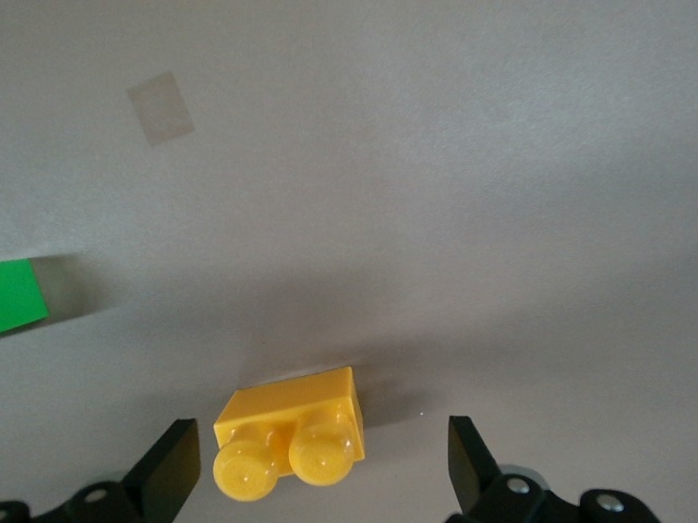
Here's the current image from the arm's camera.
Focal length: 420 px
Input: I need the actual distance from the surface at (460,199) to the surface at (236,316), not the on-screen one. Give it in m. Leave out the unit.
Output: 0.127
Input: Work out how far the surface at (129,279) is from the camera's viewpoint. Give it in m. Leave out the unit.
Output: 0.210
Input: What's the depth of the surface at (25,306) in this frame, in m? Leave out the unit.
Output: 0.199
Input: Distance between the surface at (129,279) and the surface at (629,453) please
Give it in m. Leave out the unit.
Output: 0.278
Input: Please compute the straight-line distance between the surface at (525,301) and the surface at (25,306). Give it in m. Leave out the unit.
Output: 0.244
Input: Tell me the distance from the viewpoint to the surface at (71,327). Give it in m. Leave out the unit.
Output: 0.213
